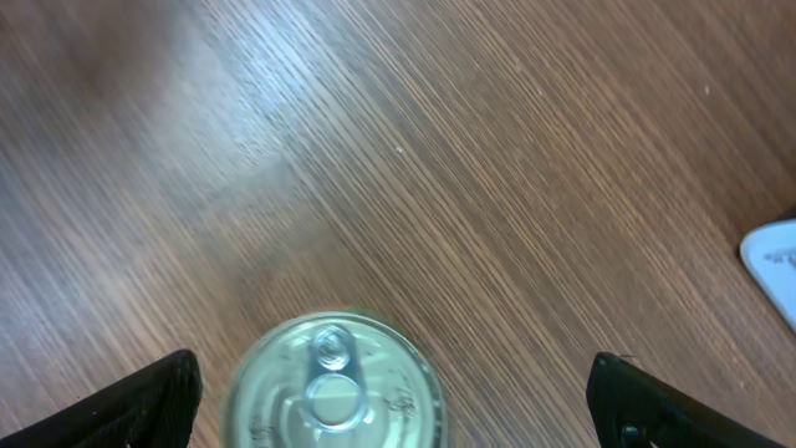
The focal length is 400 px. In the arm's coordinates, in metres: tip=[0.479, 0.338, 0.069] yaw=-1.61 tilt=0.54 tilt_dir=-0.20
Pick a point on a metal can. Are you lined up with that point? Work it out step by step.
Metal can: pixel (336, 383)
Going straight down, the gripper lands at: (377, 324)
Error right in the picture ≈ -0.016 m
Error up in the picture ≈ -0.017 m
Picture right, in the arm's axes = (cos(yaw), sin(yaw)) = (cos(-1.61), sin(-1.61)) = (-0.039, -0.999)
Picture up, in the arm's axes = (-sin(yaw), cos(yaw)) = (0.999, -0.039)
Move = error right × picture right + error up × picture up = -0.016 × (-0.039, -0.999) + (-0.017) × (0.999, -0.039) = (-0.016, 0.017) m
New position = tip + move = (0.479, 0.338) + (-0.016, 0.017) = (0.463, 0.355) m
Distance to move = √((-0.016)² + 0.017²) = 0.023 m
Lined up (within 0.02 m)? 0.023 ≥ 0.02, so no
